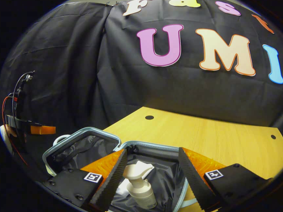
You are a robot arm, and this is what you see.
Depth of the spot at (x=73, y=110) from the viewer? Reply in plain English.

The image puts the spot at (x=73, y=110) at a depth of 74 cm.

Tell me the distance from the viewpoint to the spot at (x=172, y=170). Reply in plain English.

The estimated depth of the spot at (x=172, y=170) from the camera is 25 cm.

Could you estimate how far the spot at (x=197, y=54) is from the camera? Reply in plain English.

The spot at (x=197, y=54) sits 46 cm from the camera.

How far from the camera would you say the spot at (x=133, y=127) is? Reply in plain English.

The estimated depth of the spot at (x=133, y=127) from the camera is 58 cm.

